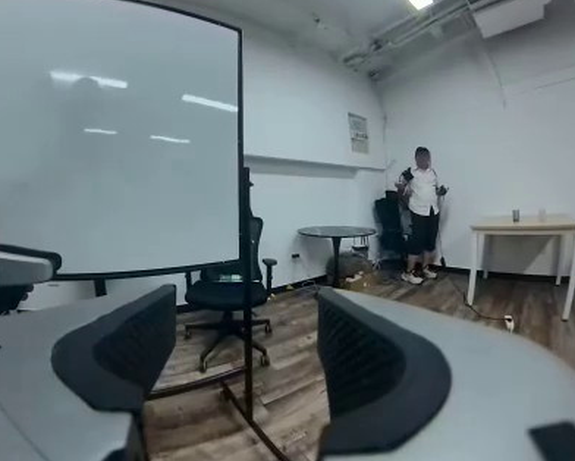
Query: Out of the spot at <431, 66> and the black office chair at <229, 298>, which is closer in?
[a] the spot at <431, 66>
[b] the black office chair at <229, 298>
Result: [b] the black office chair at <229, 298>
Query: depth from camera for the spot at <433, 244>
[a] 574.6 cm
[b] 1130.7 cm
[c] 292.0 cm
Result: [c] 292.0 cm
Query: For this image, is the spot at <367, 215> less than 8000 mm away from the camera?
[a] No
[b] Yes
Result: [b] Yes
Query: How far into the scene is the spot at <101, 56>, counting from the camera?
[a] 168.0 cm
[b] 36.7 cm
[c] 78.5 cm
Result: [b] 36.7 cm
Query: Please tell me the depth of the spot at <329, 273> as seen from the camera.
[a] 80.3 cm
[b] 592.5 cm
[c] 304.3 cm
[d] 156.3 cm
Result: [c] 304.3 cm
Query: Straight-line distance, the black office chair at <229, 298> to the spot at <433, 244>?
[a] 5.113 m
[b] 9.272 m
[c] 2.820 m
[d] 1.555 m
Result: [c] 2.820 m
